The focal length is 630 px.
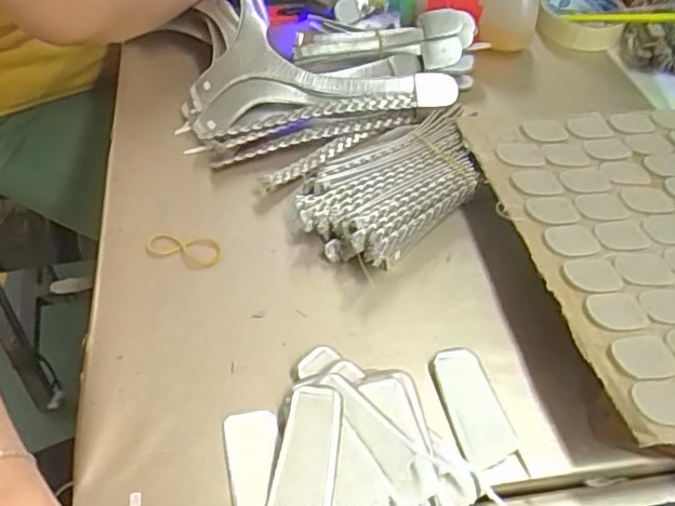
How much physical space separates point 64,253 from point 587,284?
746 mm

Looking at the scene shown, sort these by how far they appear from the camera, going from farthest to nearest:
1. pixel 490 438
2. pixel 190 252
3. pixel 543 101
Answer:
pixel 543 101
pixel 190 252
pixel 490 438

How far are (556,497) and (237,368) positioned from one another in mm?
188

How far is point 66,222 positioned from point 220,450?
1.566 ft

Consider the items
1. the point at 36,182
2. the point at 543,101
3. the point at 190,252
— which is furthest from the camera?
the point at 36,182

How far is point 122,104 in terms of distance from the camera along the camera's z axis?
0.521 meters

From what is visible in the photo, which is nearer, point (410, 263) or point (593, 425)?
point (593, 425)

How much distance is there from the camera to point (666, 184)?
445mm

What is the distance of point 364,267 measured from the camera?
41.4 centimetres

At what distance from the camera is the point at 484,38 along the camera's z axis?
1.925 feet

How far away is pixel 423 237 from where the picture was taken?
1.423 feet

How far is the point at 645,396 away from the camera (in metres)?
0.317

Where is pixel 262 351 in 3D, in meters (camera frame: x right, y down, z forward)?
(-0.044, 0.058, 0.373)

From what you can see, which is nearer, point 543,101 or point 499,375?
point 499,375

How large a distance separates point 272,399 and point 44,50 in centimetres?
47.8

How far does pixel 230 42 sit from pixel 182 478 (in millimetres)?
344

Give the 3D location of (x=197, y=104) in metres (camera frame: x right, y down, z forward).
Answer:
(-0.111, -0.118, 0.501)

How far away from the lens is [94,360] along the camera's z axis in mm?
360

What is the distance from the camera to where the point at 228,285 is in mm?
404

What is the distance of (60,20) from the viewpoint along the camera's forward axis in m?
0.473

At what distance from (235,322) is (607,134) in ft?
1.050

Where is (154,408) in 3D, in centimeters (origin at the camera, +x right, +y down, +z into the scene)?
(-10.0, 8.4, 34.4)

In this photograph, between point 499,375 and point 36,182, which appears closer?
point 499,375
